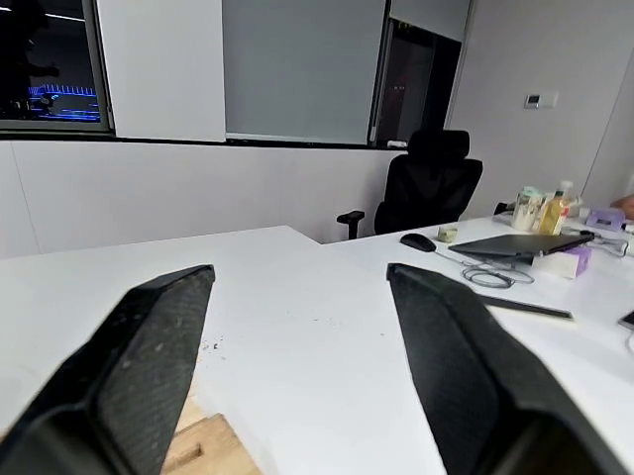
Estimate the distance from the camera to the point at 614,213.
1.153 m
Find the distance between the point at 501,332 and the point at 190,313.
0.076 m
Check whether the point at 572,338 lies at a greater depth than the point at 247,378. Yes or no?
Yes
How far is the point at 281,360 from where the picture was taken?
0.412 m
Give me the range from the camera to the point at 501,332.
0.061 m
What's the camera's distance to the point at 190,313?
0.084 m
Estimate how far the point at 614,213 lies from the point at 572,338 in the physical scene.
1.030 m
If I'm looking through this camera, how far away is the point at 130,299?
0.070 m
